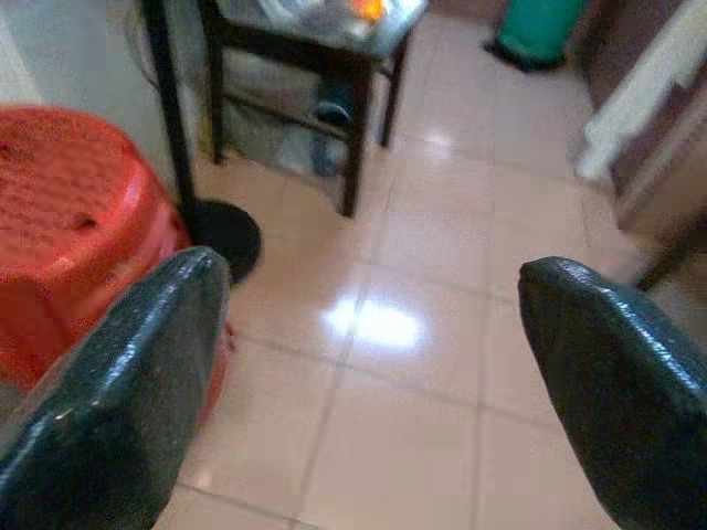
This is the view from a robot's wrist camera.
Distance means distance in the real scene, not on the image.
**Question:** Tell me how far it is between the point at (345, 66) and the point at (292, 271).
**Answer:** 42.8 centimetres.

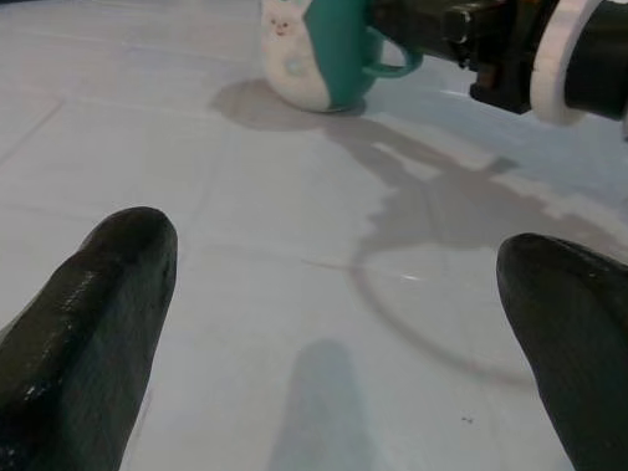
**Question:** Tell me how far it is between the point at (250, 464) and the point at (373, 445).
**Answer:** 3.5 centimetres.

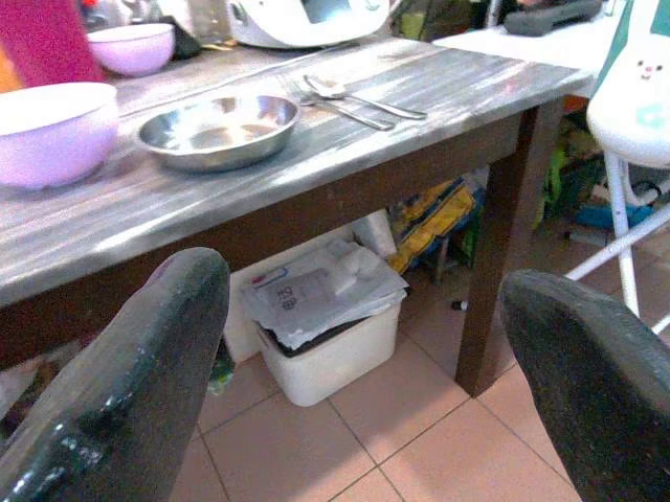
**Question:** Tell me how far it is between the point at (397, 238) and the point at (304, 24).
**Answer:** 51.3 centimetres.

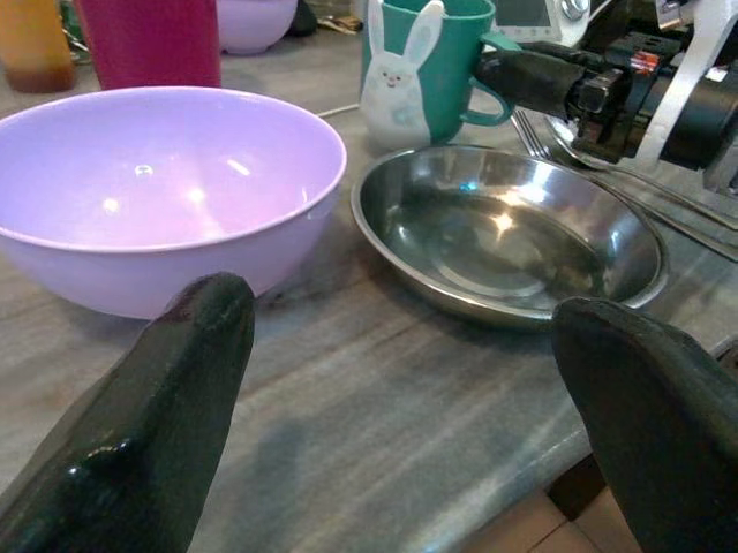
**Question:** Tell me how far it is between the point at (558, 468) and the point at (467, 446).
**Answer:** 3.2 centimetres.

